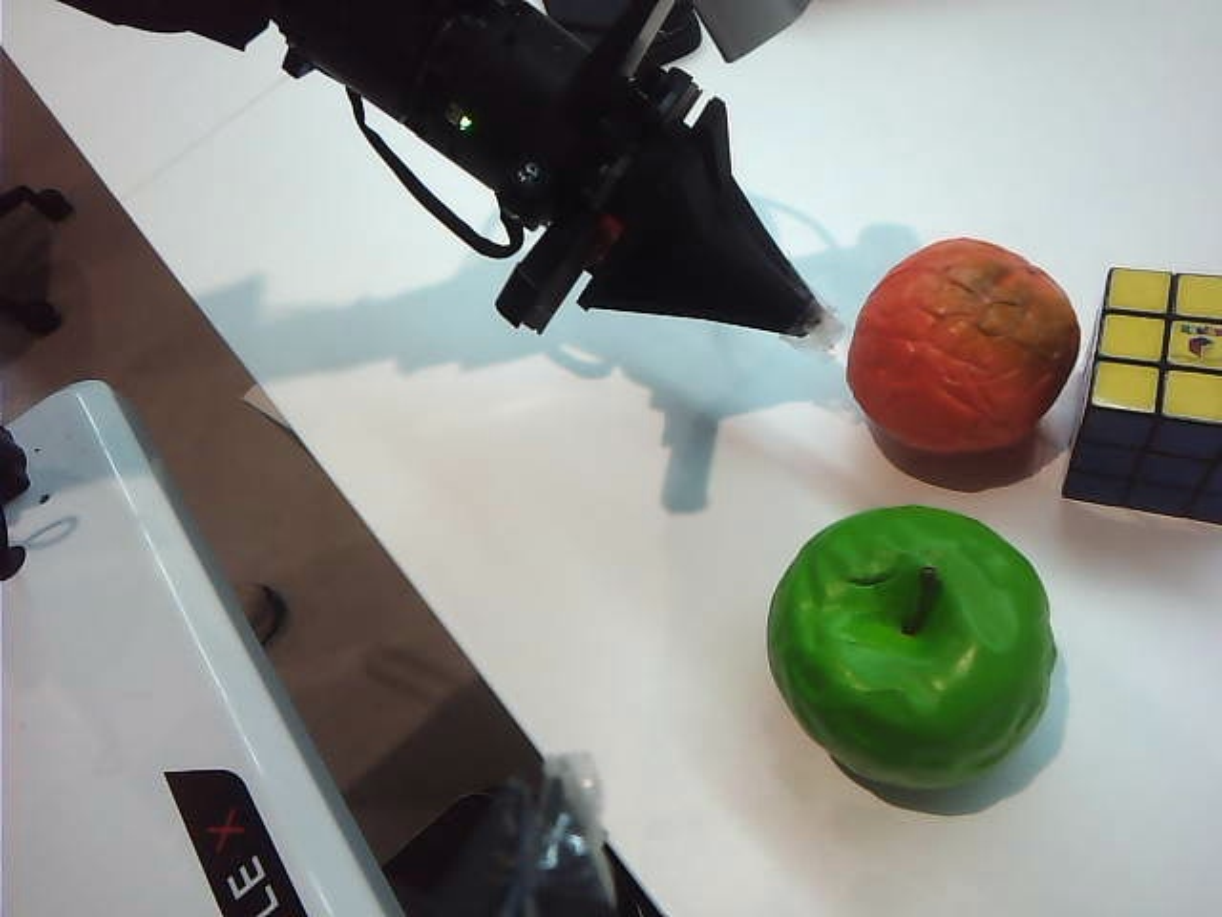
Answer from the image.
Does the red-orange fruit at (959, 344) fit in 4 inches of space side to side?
yep

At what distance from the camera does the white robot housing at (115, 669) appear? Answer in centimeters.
about 39.6 centimeters

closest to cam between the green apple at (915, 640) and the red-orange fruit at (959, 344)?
the green apple

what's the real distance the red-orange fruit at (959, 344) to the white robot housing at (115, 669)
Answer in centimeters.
about 38.1 centimeters

